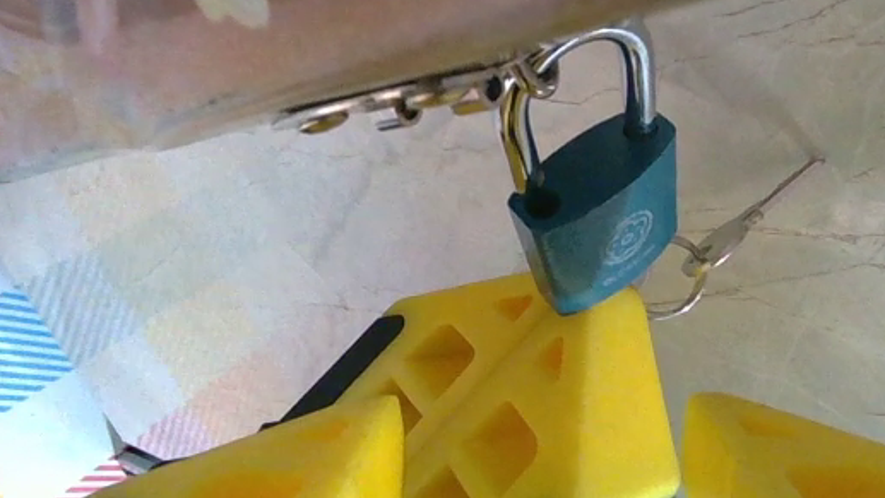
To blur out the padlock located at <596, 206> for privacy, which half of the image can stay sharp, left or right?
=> left
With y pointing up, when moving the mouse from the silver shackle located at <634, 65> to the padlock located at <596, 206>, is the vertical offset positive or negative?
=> negative
